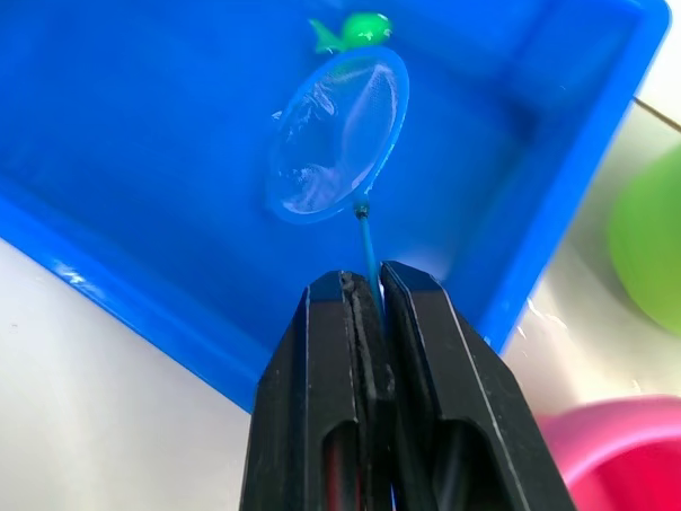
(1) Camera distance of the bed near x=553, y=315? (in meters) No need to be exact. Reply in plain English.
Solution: The camera can't see the bed from here.
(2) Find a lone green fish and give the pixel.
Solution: x=352, y=32
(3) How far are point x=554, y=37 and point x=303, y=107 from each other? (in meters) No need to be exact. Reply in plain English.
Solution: The direct distance between point x=554, y=37 and point x=303, y=107 works out to 0.11 meters.
